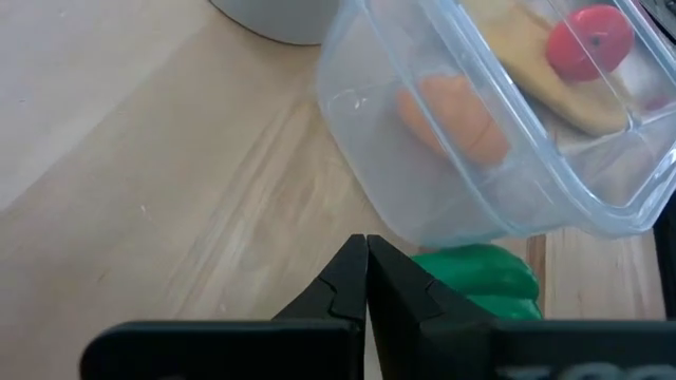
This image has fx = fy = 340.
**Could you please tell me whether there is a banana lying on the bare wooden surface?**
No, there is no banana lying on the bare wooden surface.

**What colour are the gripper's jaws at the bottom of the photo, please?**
The gripper's jaws are black.

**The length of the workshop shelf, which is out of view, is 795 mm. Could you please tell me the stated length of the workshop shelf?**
The stated length of the workshop shelf is 795 mm.

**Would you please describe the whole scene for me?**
A clear plastic container with a few items inside, including a round red one, sits on a light wooden surface. A shiny green object lies partly hidden beside it, and part of a grey object shows at the top edge. The dark jaws of a gripper reach in from the bottom.

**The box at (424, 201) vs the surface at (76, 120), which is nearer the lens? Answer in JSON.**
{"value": "surface at (76, 120)"}

